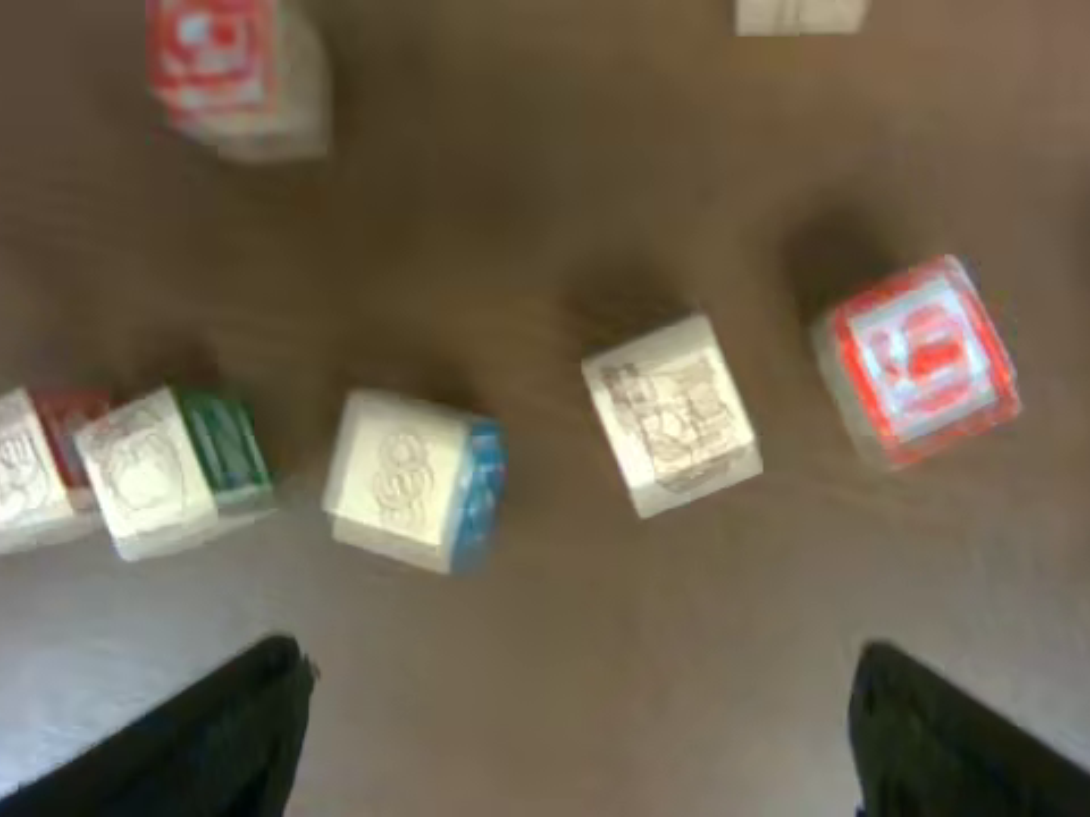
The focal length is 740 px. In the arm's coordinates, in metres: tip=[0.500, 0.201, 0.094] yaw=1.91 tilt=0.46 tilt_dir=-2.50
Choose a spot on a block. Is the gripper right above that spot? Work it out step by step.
Block: at (659, 382)
Spot straight below the gripper: (631, 543)
Gap right in the image: about 0.008 m
Gap up in the image: about 0.041 m
Image right, in the arm's axes = (cos(yaw), sin(yaw)) = (cos(1.91), sin(1.91)) = (-0.333, 0.943)
Image up, in the arm's axes = (-sin(yaw), cos(yaw)) = (-0.943, -0.333)
Move = gap right * image right + gap up * image up = 0.008 * (-0.333, 0.943) + 0.041 * (-0.943, -0.333) = (-0.041, -0.006) m
Goal = tip + move = (0.500, 0.201) + (-0.041, -0.006) = (0.459, 0.195) m
Distance to move = sqrt((-0.041)^2 + (-0.006)^2) = 0.041 m
Lined up (within 0.02 m)? 0.041 >= 0.02, so no
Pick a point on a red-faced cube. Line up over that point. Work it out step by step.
Red-faced cube: at (916, 366)
Spot straight below the gripper: (631, 543)
Gap right in the image: about 0.061 m
Gap up in the image: about 0.044 m
Image right, in the arm's axes = (cos(yaw), sin(yaw)) = (cos(1.91), sin(1.91)) = (-0.333, 0.943)
Image up, in the arm's axes = (-sin(yaw), cos(yaw)) = (-0.943, -0.333)
Move = gap right * image right + gap up * image up = 0.061 * (-0.333, 0.943) + 0.044 * (-0.943, -0.333) = (-0.062, 0.043) m
Goal = tip + move = (0.500, 0.201) + (-0.062, 0.043) = (0.438, 0.244) m
Distance to move = sqrt((-0.062)^2 + 0.043^2) = 0.075 m
Lined up before moving (within 0.02 m)? 0.075 >= 0.02, so no
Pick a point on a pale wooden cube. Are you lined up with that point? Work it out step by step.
Pale wooden cube: at (169, 450)
Spot straight below the gripper: (631, 543)
Gap right in the image: about -0.112 m
Gap up in the image: about 0.024 m
Image right, in the arm's axes = (cos(yaw), sin(yaw)) = (cos(1.91), sin(1.91)) = (-0.333, 0.943)
Image up, in the arm's axes = (-sin(yaw), cos(yaw)) = (-0.943, -0.333)
Move = gap right * image right + gap up * image up = -0.112 * (-0.333, 0.943) + 0.024 * (-0.943, -0.333) = (0.015, -0.114) m
Goal = tip + move = (0.500, 0.201) + (0.015, -0.114) = (0.515, 0.087) m
Distance to move = sqrt(0.015^2 + (-0.114)^2) = 0.115 m
Lined up (within 0.02 m)? 0.115 >= 0.02, so no
